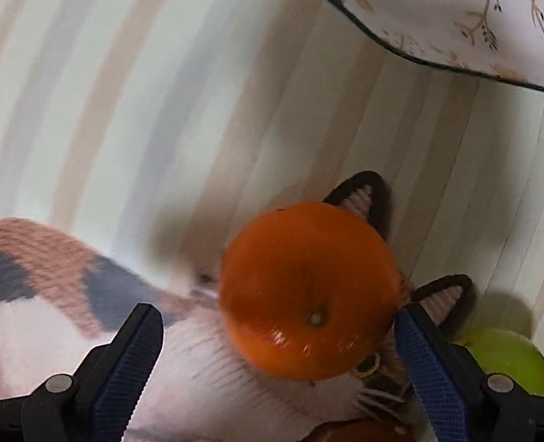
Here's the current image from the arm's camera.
Query: Please report the distance between the lens and the surface at column 71, row 40. Measure in cm.
Result: 13.8 centimeters
Query: Depth to the surface at column 9, row 205, please. Measure in cm.
Result: 14.5 centimeters
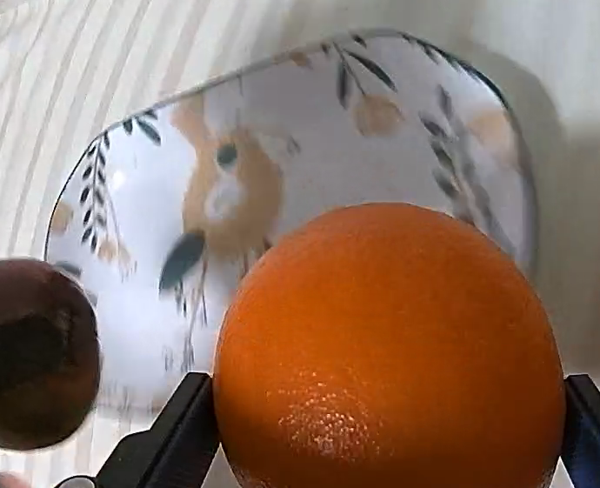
Query: Please report the distance between the lens and the surface at column 462, row 39. Measure in cm.
Result: 22.3 centimeters
Query: Depth to the surface at column 156, row 392, please. Measure in cm.
Result: 26.0 centimeters
